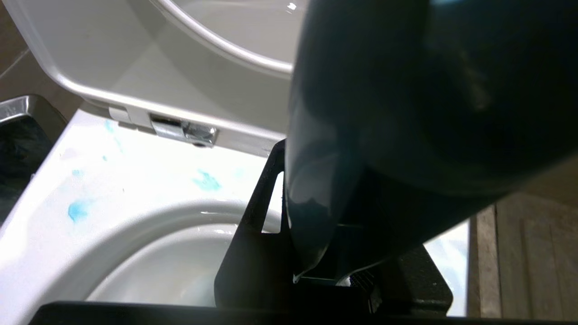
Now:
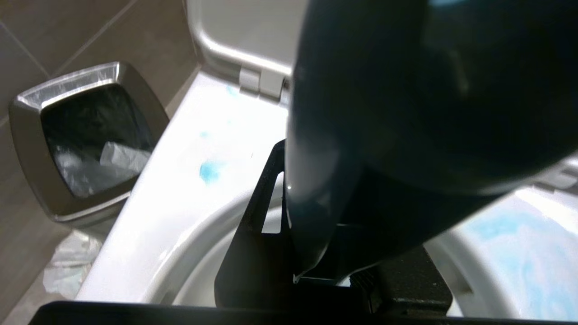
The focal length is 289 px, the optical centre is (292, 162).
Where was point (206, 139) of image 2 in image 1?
[79, 178]
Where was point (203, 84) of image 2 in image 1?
[82, 120]
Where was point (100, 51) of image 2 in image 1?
[18, 80]
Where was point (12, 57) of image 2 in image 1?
out of view
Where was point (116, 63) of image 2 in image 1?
[26, 95]
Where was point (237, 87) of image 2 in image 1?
[116, 122]
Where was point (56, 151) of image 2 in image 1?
out of view
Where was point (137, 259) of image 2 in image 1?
out of view
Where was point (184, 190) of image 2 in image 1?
[52, 233]
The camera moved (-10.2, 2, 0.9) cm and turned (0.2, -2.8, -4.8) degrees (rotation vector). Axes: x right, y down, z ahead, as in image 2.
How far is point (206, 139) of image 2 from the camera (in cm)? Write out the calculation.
Match in image 1: (79, 178)
Lens distortion: small
With the camera's turn undone = (79, 178) rotated by (-0.2, 2.8, 4.8) degrees = (99, 162)
Disparity in x = 99 - 206 = -107 px
Pixels from centre = 99 - 292 = -193 px
Depth = (focal length * move right - pixels from centre * move ahead) / disparity = (289 * (-10.2) - (-193) * 0.9) / (-107) = (-2947.8 - (-173.7)) / (-107) = -2774.1 / (-107) = 25.9 cm
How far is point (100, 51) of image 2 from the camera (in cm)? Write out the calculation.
Match in image 1: (18, 80)
Lens distortion: too large to triangulate
Estimated depth ≈ 53.1 cm
